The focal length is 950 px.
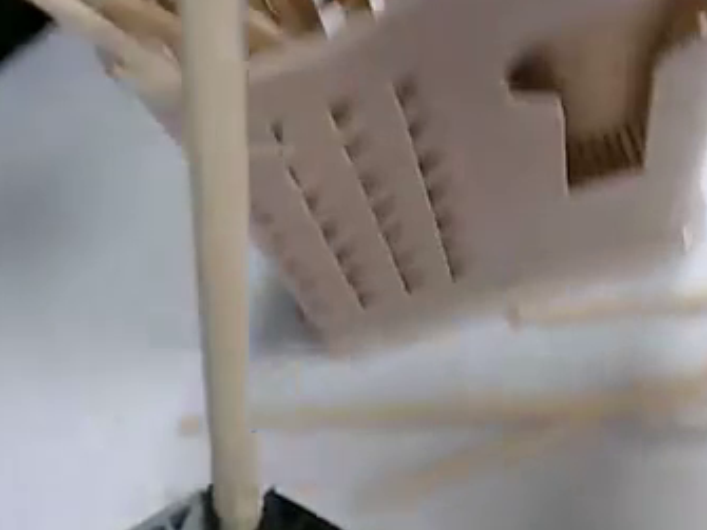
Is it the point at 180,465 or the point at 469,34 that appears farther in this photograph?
the point at 180,465

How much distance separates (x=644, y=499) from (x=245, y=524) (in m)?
0.21

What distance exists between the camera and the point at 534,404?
0.32m

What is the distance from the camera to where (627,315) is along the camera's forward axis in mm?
329

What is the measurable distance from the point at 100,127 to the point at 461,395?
0.20 m

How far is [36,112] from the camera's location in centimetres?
42.8

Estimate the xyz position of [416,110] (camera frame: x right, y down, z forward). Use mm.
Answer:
(16, -38, 244)

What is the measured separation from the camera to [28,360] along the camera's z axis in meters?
0.38

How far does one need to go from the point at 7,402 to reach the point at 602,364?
22.7cm

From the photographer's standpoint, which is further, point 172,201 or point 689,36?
point 172,201

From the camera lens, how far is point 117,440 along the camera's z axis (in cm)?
35.1

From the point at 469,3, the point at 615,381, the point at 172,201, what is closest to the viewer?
the point at 469,3

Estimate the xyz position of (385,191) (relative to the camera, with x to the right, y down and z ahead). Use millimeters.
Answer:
(9, -21, 272)

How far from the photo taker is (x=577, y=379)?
12.76 inches

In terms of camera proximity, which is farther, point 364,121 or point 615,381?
point 615,381

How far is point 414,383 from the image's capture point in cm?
33.5

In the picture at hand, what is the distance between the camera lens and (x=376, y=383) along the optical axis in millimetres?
338

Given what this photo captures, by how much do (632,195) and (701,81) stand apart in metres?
0.05

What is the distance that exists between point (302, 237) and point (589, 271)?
0.367 feet

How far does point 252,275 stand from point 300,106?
14.7 centimetres

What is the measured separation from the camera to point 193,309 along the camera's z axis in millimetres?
368

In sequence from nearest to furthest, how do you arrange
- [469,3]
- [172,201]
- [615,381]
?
[469,3] < [615,381] < [172,201]

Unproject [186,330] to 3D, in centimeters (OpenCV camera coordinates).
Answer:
(-6.4, 2.5, 36.5)
